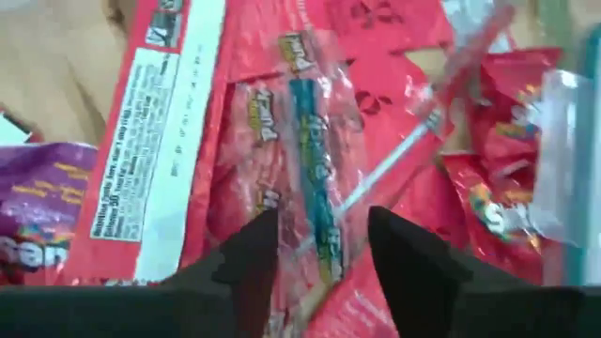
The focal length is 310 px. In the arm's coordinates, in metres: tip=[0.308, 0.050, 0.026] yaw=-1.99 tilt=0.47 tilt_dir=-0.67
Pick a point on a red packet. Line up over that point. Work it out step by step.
Red packet: at (138, 240)
Going straight down, the gripper lands at: (319, 217)
Offset right in the image: about -0.070 m
Offset up in the image: about -0.007 m
Image right, in the arm's axes = (cos(yaw), sin(yaw)) = (cos(-1.99), sin(-1.99)) = (-0.407, -0.913)
Image up, in the arm's axes = (-sin(yaw), cos(yaw)) = (0.913, -0.407)
Move = offset right * image right + offset up * image up = -0.070 * (-0.407, -0.913) + (-0.007) * (0.913, -0.407) = (0.022, 0.067) m
Target = tip + move = (0.308, 0.050) + (0.022, 0.067) = (0.330, 0.117) m
Distance to move = sqrt(0.022^2 + 0.067^2) = 0.071 m
Lined up before moving (within 0.02 m)? 0.071 >= 0.02, so no
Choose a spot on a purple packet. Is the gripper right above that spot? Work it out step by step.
Purple packet: at (44, 169)
Going straight down, the gripper lands at: (319, 217)
Offset right in the image: about -0.108 m
Offset up in the image: about 0.019 m
Image right, in the arm's axes = (cos(yaw), sin(yaw)) = (cos(-1.99), sin(-1.99)) = (-0.407, -0.913)
Image up, in the arm's axes = (-sin(yaw), cos(yaw)) = (0.913, -0.407)
Move = offset right * image right + offset up * image up = -0.108 * (-0.407, -0.913) + 0.019 * (0.913, -0.407) = (0.061, 0.091) m
Target = tip + move = (0.308, 0.050) + (0.061, 0.091) = (0.369, 0.141) m
Distance to move = sqrt(0.061^2 + 0.091^2) = 0.110 m
Lined up (within 0.02 m)? 0.110 >= 0.02, so no
